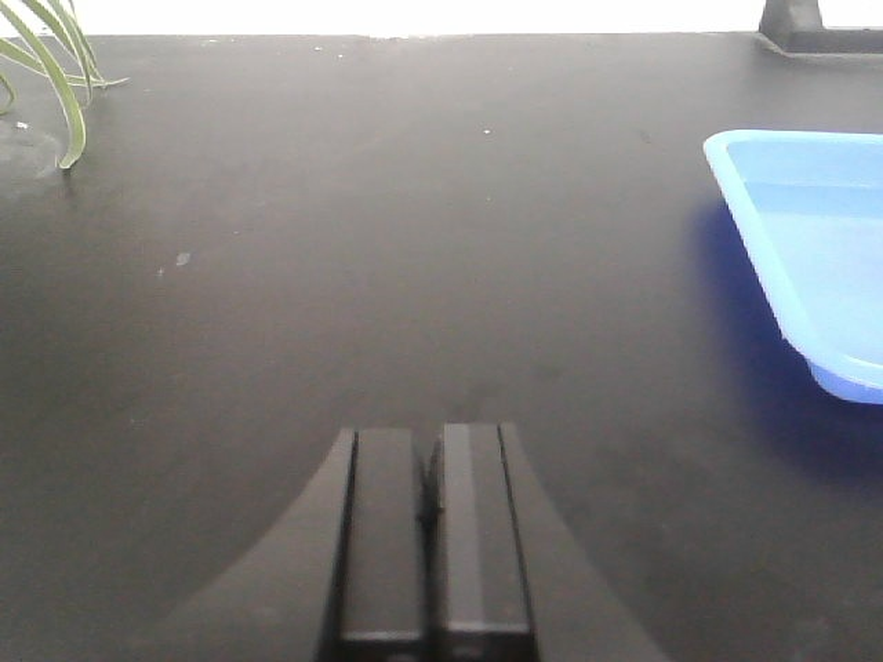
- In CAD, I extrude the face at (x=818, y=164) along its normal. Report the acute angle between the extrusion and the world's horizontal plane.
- ~19 deg
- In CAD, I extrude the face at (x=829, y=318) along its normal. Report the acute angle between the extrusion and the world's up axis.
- ~0 deg
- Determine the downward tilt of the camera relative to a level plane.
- ~39 deg
